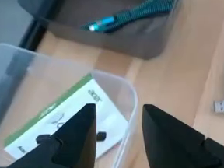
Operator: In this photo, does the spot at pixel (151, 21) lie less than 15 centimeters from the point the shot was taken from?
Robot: Nope.
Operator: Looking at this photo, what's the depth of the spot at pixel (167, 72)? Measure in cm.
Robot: 32.2 centimeters.
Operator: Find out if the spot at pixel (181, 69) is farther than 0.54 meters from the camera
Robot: Nope.
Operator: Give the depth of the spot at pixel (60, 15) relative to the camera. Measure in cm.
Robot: 38.6 centimeters.
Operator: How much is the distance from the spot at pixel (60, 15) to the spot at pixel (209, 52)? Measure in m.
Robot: 0.221 meters.
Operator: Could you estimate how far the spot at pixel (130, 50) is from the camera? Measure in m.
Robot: 0.320 meters.
